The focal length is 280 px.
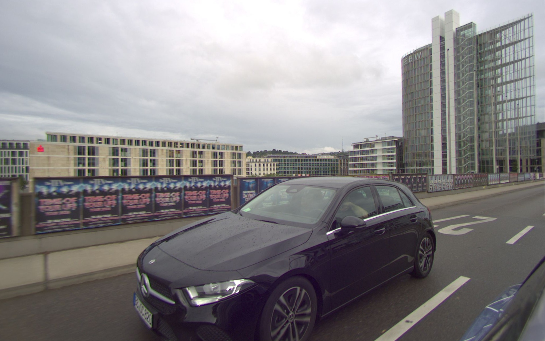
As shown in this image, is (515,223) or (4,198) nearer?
(4,198)

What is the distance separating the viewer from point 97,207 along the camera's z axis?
513 cm

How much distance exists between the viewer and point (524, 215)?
9493 mm

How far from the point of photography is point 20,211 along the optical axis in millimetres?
4458

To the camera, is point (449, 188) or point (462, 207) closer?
point (462, 207)

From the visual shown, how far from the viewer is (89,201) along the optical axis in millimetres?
5057

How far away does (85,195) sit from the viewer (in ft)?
16.4

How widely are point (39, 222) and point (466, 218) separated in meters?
11.0

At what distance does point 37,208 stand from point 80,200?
60cm

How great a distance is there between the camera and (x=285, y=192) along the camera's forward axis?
13.7ft

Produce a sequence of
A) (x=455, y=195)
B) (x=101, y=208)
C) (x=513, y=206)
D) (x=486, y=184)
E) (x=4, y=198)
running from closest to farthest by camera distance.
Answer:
(x=4, y=198), (x=101, y=208), (x=513, y=206), (x=455, y=195), (x=486, y=184)

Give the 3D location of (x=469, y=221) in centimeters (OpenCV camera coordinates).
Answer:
(597, 155, 837)

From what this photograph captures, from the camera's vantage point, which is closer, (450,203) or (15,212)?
(15,212)

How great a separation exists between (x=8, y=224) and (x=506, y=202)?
1786cm

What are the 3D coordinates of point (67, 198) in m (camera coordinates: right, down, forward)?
(-3.46, 0.51, 4.84)

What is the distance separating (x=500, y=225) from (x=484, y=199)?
349 inches

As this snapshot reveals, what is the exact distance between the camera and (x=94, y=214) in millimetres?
5086

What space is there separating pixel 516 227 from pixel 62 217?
34.3 feet

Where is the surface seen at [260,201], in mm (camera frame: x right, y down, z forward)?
(-118, 463, 3979)

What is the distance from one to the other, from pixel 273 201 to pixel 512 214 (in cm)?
1015

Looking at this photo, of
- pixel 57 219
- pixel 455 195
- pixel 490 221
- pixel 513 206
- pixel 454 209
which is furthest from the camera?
pixel 455 195

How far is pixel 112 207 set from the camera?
5269 millimetres

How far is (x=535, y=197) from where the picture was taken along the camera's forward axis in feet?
52.2
